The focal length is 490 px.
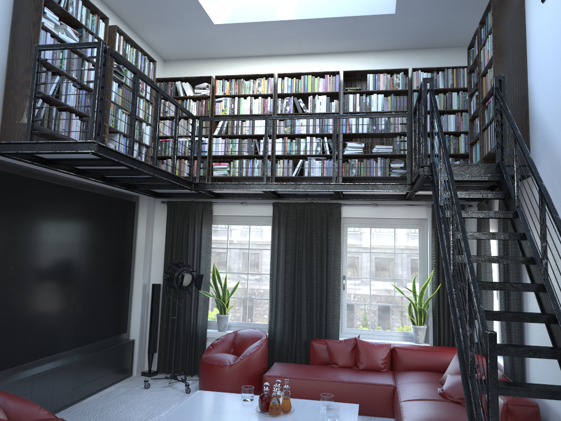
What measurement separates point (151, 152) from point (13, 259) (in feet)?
9.16

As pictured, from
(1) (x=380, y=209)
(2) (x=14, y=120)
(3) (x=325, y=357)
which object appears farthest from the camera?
(1) (x=380, y=209)

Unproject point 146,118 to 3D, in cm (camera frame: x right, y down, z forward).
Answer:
(-170, -91, 613)

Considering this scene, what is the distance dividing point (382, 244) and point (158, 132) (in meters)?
3.33

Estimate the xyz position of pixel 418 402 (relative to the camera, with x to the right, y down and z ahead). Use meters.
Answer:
(1.26, 1.93, 4.43)

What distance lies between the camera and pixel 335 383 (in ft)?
17.2

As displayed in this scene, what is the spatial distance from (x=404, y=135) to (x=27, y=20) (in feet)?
14.7

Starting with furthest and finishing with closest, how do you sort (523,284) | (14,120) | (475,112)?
(475,112) → (14,120) → (523,284)

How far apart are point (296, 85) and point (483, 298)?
3.57m

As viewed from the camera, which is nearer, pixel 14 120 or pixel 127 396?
pixel 14 120

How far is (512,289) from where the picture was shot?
3177 millimetres

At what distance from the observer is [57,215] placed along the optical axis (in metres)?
5.06

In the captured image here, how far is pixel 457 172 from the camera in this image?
4.32m

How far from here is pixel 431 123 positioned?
445 cm

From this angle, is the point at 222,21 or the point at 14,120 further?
the point at 222,21

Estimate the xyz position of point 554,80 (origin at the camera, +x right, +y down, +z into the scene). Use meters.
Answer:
(2.13, -0.86, 3.78)

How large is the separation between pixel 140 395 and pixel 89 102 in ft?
11.1

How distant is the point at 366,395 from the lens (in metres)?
5.17

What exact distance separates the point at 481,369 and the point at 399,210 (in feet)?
7.39

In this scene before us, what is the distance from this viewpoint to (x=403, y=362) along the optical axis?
5773mm

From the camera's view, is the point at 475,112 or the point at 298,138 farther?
the point at 298,138

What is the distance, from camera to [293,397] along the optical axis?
17.4 ft

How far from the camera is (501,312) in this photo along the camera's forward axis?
2998mm
